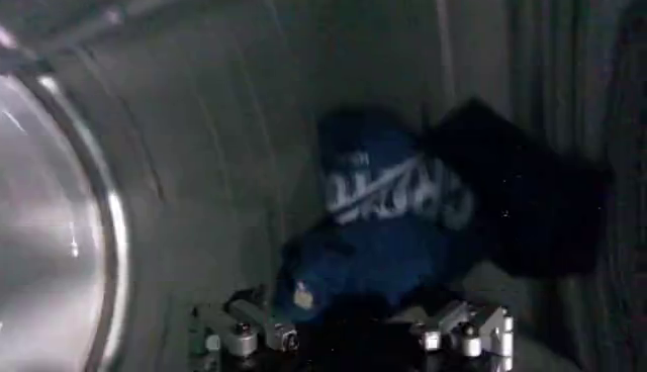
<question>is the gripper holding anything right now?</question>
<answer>doesn't look like it, can't tell for sure</answer>
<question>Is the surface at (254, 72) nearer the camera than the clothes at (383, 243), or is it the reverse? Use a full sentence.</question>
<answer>Looking at the surface at (254, 72) and the clothes at (383, 243), what sits nearer the lens is the clothes at (383, 243).</answer>
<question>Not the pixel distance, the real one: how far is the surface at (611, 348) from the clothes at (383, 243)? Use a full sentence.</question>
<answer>The surface at (611, 348) and the clothes at (383, 243) sit about 17.5 cm from each other.</answer>
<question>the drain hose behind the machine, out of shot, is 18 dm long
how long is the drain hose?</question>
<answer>18 dm</answer>
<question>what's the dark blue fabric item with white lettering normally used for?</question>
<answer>probably wearing, looks like clothing</answer>
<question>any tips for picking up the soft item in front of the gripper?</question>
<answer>pinch a raised fold, then lift slowly</answer>
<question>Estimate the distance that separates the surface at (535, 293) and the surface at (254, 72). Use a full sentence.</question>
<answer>From the surface at (535, 293) to the surface at (254, 72) it is 35.3 cm.</answer>
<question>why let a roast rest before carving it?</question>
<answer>Resting helps the meat hold on to its juices when it's cut.</answer>
